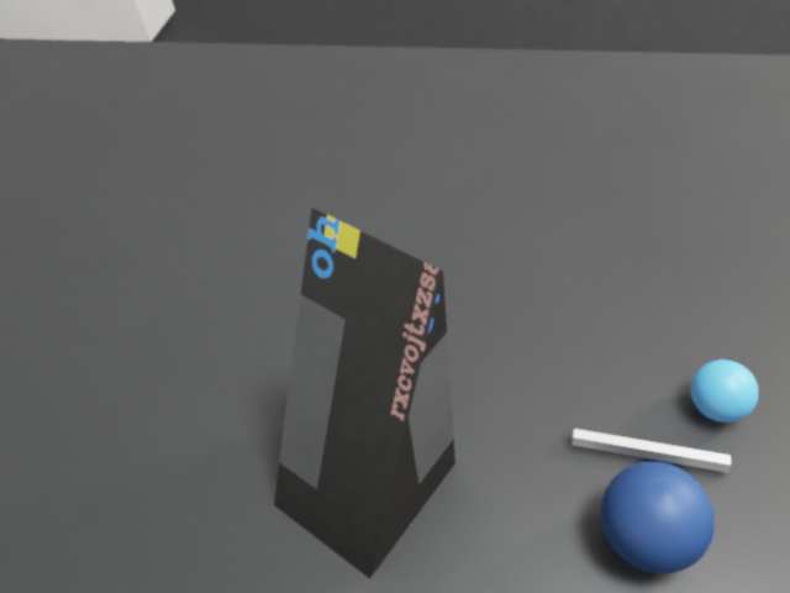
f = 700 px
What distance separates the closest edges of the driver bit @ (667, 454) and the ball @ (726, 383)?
1.4 cm

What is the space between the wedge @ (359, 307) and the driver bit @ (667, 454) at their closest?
5.0 cm

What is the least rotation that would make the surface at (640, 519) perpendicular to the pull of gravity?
39°

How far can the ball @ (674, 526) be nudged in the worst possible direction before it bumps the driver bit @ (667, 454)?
1.7 cm

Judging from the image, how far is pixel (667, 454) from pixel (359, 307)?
15.1 cm

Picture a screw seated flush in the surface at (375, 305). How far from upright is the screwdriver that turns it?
64°

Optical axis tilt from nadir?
40°

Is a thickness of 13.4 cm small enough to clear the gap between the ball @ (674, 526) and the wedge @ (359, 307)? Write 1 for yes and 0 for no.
0

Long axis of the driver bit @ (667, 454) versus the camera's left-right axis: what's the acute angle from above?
14°

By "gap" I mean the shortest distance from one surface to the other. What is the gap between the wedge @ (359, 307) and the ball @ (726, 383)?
10.6 cm

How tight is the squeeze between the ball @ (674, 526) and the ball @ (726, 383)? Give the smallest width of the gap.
3.8 cm

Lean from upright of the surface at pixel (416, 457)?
0°

